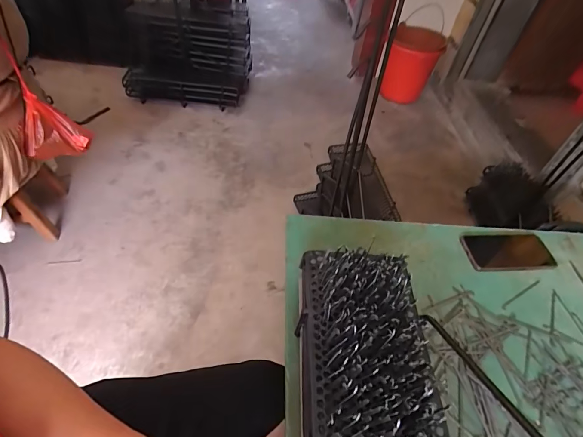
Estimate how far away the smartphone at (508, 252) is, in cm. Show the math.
Opposite edges: (466, 253), (549, 251)
Real size across the line of sight ≈ 15.3 cm
Apparent size = √((549 − 466)² + (253 − 251)²) = 83 px
Focal length ≈ 340 px
Distance from the camera = focal length × real size / apparent size = 340 × 15.3 / 83 = 62.7 cm
